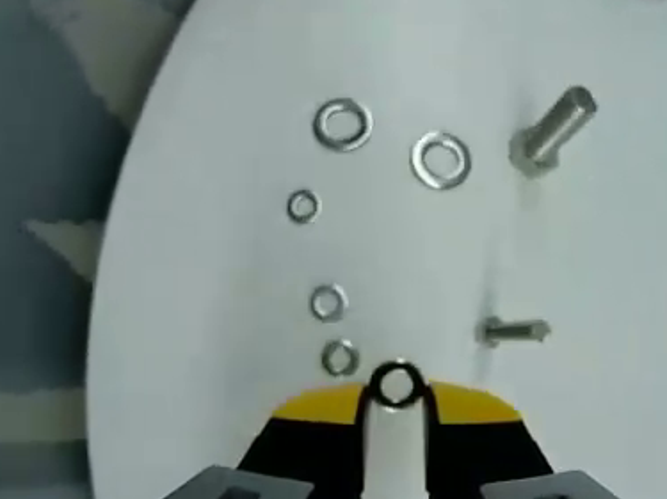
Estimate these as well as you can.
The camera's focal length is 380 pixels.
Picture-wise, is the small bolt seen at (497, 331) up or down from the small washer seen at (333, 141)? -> down
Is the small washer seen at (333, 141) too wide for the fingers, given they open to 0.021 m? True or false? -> true
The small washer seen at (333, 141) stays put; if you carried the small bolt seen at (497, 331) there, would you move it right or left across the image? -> left
